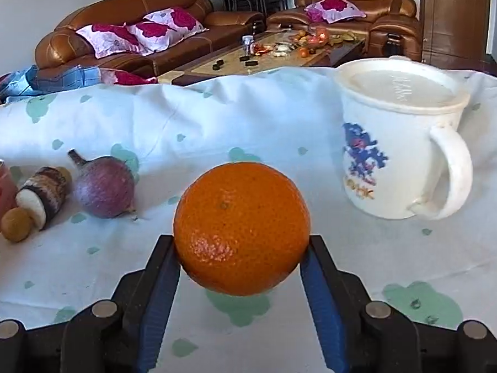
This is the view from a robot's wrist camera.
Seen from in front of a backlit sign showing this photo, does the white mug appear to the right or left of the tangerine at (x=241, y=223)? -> right
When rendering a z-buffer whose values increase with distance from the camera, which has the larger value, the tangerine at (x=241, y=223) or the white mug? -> the white mug
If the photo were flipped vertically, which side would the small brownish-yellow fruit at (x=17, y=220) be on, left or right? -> left
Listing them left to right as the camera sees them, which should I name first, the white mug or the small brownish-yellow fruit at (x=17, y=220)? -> the small brownish-yellow fruit
